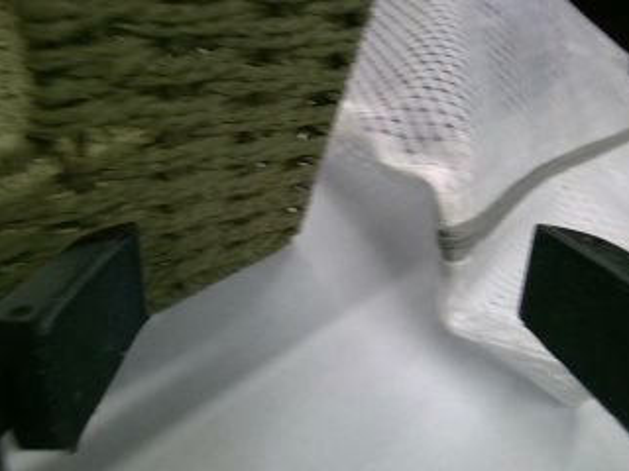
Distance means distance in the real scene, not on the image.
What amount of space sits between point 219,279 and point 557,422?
0.134 m

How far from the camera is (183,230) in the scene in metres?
0.125

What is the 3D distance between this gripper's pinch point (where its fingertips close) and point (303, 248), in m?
0.072

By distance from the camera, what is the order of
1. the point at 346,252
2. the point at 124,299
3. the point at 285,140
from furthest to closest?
the point at 346,252 > the point at 285,140 > the point at 124,299

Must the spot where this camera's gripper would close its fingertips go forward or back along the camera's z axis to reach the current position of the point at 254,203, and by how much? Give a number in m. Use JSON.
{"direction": "forward", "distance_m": 0.028}

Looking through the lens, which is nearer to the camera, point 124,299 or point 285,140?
point 124,299

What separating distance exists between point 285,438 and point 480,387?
0.076m

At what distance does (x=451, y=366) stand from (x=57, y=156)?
14.6 cm

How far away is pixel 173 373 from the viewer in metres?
0.134

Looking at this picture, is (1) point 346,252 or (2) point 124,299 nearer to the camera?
(2) point 124,299

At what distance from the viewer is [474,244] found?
20.5cm

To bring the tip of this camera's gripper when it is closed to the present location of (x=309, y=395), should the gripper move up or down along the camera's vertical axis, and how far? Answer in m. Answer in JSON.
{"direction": "down", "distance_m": 0.051}

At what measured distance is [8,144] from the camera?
0.254 feet

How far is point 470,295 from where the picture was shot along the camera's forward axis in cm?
18.4

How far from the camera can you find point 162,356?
13.7 cm

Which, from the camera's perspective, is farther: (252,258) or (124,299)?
(252,258)

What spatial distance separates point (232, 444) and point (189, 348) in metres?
0.034

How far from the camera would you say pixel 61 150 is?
0.083 m

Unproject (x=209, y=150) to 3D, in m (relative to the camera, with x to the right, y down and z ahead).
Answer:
(-0.028, -0.022, 0.110)

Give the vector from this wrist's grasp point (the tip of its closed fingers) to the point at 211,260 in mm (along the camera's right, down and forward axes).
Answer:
(-39, 6, 32)

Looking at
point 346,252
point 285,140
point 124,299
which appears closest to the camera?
point 124,299

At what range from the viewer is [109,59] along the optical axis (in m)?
0.078

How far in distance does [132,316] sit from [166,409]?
0.055 m

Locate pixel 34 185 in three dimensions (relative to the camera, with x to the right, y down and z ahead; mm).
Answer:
(-57, -10, 83)

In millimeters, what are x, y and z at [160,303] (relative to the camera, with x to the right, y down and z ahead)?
(-52, 23, 141)

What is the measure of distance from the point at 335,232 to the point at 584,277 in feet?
0.392

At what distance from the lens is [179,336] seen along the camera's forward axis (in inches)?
5.62
